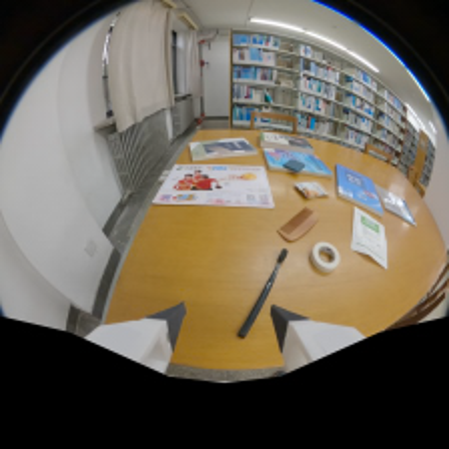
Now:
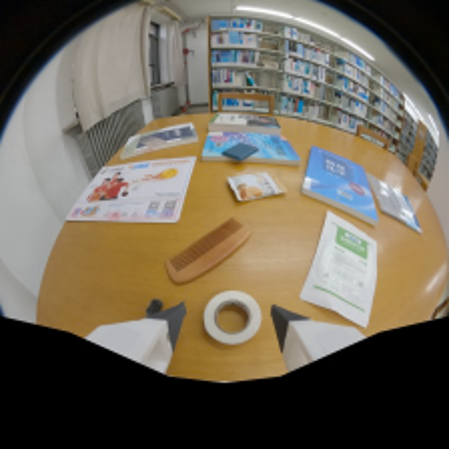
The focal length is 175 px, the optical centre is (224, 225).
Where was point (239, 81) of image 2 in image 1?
[258, 97]
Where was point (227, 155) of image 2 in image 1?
[287, 167]
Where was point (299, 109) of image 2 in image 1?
[311, 125]
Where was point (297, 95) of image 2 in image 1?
[310, 113]
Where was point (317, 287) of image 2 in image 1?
[358, 243]
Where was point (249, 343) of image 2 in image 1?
[335, 270]
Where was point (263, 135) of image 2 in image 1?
[302, 153]
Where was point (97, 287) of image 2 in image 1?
[225, 250]
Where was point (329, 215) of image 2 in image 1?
[355, 209]
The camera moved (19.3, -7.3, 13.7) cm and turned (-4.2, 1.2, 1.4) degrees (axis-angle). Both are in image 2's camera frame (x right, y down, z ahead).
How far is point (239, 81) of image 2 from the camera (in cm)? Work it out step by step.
Same point in image 1: (258, 97)
Lens distortion: too large to triangulate
Depth by eye ≈ 161.6 cm
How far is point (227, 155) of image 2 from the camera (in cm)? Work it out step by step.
Same point in image 1: (287, 167)
Lens distortion: too large to triangulate
Depth by eye ≈ 40.6 cm
